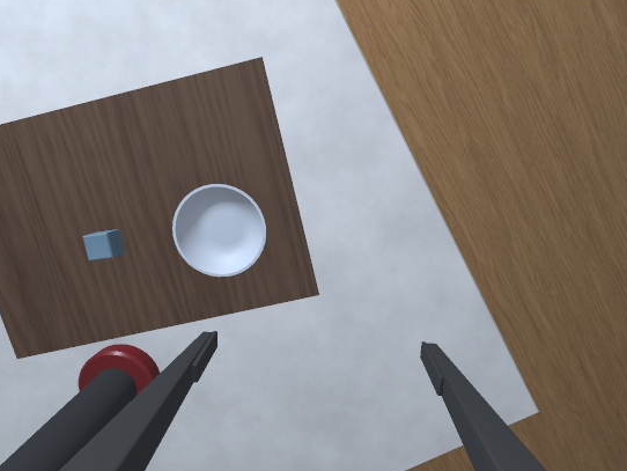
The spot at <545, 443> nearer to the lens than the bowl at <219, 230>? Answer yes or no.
no

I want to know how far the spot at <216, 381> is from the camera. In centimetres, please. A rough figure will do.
About 45 centimetres from the camera.

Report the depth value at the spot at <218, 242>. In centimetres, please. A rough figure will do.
Close to 42 centimetres.

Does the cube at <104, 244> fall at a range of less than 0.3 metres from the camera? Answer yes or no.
no

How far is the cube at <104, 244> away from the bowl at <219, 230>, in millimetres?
I'd say 119 millimetres.

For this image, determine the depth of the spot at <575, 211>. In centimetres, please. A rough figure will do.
Its depth is about 102 centimetres.

